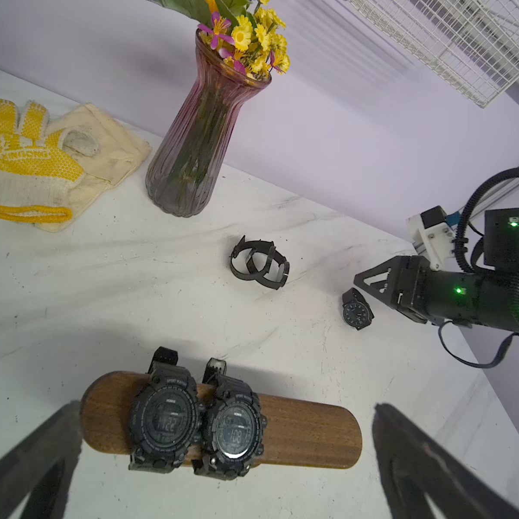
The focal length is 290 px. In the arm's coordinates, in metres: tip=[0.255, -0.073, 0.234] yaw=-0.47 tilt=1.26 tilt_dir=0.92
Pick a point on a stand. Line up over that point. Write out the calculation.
Stand: at (312, 430)
Where the gripper would land: (103, 494)
Offset right in the picture ≈ 0.155 m
Offset up in the picture ≈ 0.042 m
Picture right, in the arm's axes = (cos(yaw), sin(yaw)) = (cos(-0.47), sin(-0.47)) = (0.892, -0.453)
Picture up, in the arm's axes = (-sin(yaw), cos(yaw)) = (0.453, 0.892)
Move = offset right · picture right + offset up · picture up = 0.155 · (0.892, -0.453) + 0.042 · (0.453, 0.892) = (0.157, -0.033) m
New position = tip + move = (0.255, -0.073) + (0.157, -0.033) = (0.412, -0.106) m
Length of the move = √(0.157² + (-0.033)²) = 0.160 m
Already lined up (within 0.02 m)? 0.160 ≥ 0.02, so no
